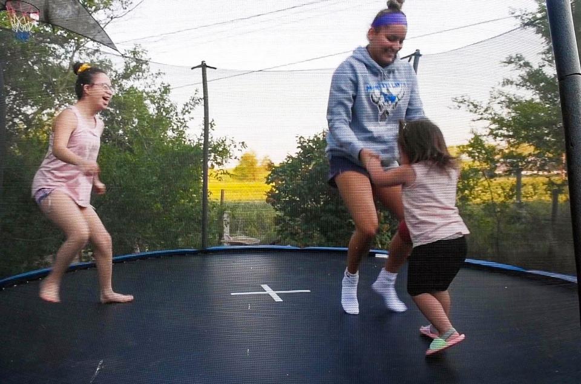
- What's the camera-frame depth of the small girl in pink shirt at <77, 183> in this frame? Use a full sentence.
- The camera's distance to the small girl in pink shirt at <77, 183> comes out to 13.2 feet.
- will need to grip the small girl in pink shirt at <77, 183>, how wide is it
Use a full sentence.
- The breadth of the small girl in pink shirt at <77, 183> is about 1.5 feet.
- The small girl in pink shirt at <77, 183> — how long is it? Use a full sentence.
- At full length, the small girl in pink shirt at <77, 183> measures close to 5.0 feet.
